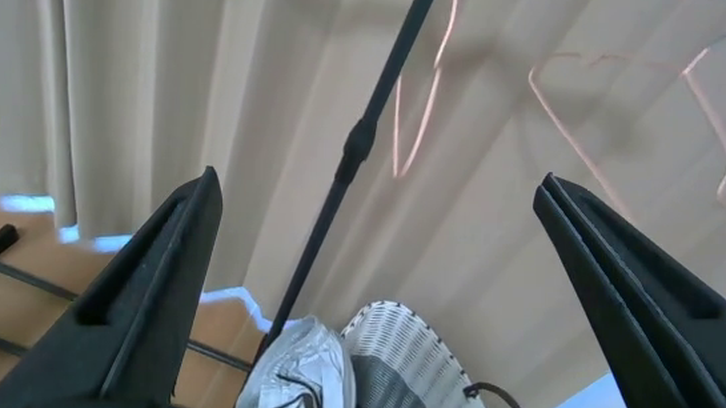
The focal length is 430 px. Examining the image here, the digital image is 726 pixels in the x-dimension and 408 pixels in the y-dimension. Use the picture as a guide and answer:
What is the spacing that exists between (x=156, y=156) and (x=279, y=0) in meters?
0.437

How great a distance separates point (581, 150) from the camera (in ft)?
2.597

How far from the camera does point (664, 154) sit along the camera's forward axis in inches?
30.36

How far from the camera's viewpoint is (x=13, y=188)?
1.027m

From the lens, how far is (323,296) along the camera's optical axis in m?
1.155

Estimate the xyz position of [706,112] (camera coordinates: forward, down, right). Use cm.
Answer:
(71.1, -14.7, 55.3)

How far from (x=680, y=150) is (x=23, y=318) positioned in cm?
134.8

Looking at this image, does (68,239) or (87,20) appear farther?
(68,239)

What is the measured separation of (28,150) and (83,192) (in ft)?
0.468

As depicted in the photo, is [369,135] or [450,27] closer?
[369,135]

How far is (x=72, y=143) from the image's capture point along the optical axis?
92.3 centimetres

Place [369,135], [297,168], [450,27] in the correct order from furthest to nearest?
[297,168] > [450,27] > [369,135]

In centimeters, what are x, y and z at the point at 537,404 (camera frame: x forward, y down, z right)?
(113.6, 52.4, 45.6)

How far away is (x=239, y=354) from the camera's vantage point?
3.452 ft

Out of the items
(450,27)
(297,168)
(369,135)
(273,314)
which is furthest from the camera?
(273,314)

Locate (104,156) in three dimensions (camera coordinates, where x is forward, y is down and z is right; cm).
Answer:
(93.8, -10.4, -56.9)

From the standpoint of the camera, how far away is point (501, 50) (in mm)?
697

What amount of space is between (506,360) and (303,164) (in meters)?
0.748

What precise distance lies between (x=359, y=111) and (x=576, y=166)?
413 millimetres

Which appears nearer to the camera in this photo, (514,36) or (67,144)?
(514,36)

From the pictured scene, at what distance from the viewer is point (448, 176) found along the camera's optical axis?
861 millimetres

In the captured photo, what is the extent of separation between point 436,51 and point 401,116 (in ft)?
0.428

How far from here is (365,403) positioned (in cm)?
96.9
